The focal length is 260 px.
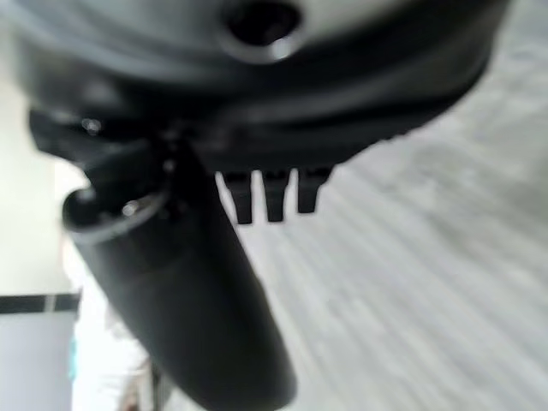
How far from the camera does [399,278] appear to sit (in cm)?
74.1

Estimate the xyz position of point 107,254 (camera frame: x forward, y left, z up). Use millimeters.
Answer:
(70, 45, -11)

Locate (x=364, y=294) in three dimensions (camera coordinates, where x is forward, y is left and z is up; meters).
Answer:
(0.837, -0.296, -0.260)

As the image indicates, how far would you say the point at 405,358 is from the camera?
722 mm

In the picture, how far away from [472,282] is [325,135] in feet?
2.359

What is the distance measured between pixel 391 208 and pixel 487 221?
23.0cm

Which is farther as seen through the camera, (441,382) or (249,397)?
(441,382)

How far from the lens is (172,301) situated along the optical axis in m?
0.079

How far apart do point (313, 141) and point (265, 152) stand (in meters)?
0.014

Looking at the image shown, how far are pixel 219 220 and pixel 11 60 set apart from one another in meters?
0.058

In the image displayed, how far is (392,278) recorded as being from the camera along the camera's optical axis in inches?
29.85

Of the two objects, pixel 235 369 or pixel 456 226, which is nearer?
pixel 235 369

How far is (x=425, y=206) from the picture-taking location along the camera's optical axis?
68.9 centimetres

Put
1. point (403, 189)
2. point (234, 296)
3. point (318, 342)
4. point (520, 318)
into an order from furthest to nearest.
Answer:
point (318, 342)
point (403, 189)
point (520, 318)
point (234, 296)

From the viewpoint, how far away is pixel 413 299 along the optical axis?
70.8 centimetres

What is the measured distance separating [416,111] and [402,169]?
0.769 metres

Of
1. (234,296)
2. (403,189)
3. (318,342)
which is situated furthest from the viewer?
(318,342)

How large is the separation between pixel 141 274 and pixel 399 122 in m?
0.080

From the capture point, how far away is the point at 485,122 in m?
0.583

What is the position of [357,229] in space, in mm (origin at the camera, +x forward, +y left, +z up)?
(867, -284, -50)

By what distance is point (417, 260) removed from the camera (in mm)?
702

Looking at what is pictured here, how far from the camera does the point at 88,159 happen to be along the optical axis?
6.1 centimetres

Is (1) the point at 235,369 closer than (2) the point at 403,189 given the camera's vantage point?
Yes
